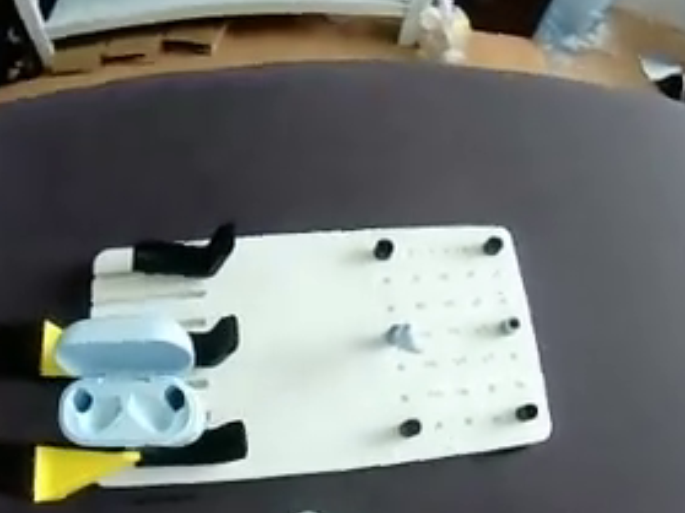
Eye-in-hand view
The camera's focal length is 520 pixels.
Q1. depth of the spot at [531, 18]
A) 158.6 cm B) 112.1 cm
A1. A

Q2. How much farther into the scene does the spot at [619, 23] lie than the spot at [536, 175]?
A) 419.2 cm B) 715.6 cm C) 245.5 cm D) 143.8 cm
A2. D

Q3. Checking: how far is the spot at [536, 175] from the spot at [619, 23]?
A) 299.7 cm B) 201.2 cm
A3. B

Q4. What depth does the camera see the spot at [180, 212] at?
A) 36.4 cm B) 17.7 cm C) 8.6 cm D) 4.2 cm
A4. A

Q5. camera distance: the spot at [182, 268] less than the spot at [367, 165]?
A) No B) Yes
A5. B

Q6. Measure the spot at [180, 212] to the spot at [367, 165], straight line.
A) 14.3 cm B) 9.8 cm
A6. A

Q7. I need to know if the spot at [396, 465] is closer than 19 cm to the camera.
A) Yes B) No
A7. B

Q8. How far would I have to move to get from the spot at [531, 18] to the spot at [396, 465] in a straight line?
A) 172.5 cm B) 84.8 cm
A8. A

